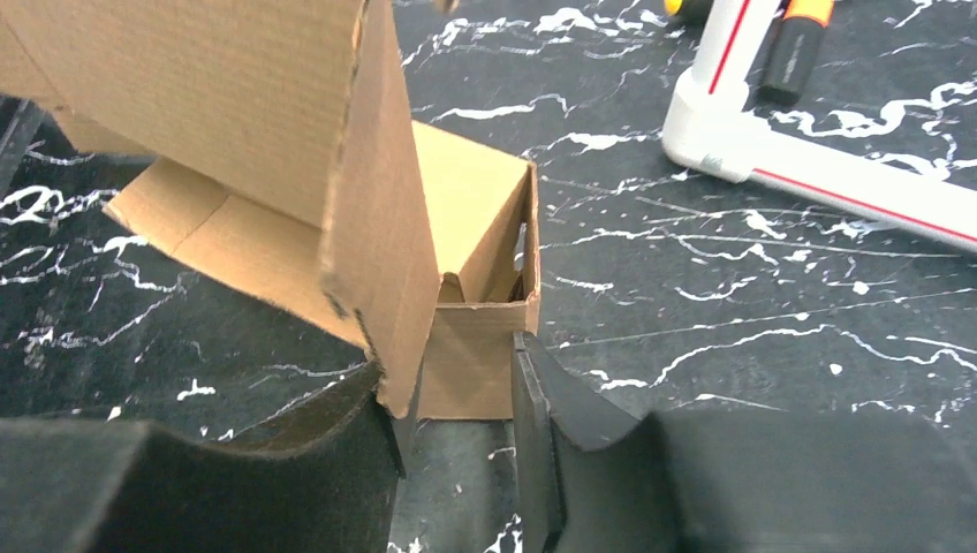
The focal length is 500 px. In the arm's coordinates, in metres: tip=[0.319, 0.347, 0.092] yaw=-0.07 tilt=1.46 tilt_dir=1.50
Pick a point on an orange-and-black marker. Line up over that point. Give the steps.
Orange-and-black marker: at (795, 35)
Spot straight below the gripper: (463, 340)
Offset right in the picture ≈ 0.210 m
Offset up in the picture ≈ 0.238 m
Picture right, in the arm's axes = (cos(yaw), sin(yaw)) = (cos(-0.07), sin(-0.07)) = (0.998, -0.070)
Picture up, in the arm's axes = (-sin(yaw), cos(yaw)) = (0.070, 0.998)
Move = offset right × picture right + offset up × picture up = 0.210 × (0.998, -0.070) + 0.238 × (0.070, 0.998) = (0.226, 0.223) m
Target = tip + move = (0.319, 0.347) + (0.226, 0.223) = (0.545, 0.570) m
Length of the move = √(0.226² + 0.223²) = 0.317 m
Already lined up (within 0.02 m)? 0.317 ≥ 0.02, so no
